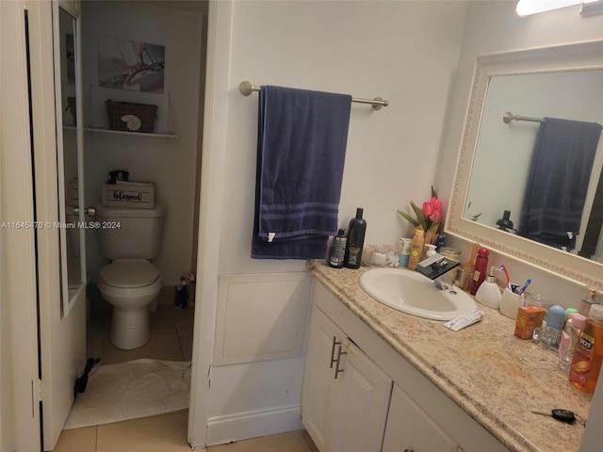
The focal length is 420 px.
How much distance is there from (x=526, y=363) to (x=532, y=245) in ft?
1.68

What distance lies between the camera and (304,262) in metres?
1.89

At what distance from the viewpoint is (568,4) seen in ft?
4.59

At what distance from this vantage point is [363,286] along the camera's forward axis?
1.61 metres

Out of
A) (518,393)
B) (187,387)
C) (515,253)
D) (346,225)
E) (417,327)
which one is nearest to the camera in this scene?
(518,393)

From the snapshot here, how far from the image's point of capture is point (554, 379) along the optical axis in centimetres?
114

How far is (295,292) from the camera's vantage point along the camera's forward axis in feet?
6.25

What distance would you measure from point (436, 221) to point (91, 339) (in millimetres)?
2226

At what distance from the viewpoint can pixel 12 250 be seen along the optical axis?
154 centimetres

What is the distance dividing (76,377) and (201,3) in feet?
7.46

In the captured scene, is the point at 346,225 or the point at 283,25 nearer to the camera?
the point at 283,25

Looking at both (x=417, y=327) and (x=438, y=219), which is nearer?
(x=417, y=327)

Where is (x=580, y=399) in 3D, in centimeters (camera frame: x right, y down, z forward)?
(70, 44, 106)

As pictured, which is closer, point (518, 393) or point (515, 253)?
point (518, 393)

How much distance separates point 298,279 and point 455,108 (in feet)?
3.44

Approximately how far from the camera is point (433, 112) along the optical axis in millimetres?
1935

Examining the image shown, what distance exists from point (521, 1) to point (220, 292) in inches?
63.3

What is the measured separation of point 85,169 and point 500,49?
8.28 ft

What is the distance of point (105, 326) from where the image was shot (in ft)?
9.42

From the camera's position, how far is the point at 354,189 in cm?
190

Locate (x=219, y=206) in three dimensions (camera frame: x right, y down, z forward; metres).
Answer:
(-0.33, -0.08, 1.69)

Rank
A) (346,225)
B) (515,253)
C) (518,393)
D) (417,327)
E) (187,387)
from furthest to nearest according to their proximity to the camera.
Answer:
(187,387)
(346,225)
(515,253)
(417,327)
(518,393)

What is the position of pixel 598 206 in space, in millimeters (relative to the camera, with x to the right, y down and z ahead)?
(940, -61, 1338)
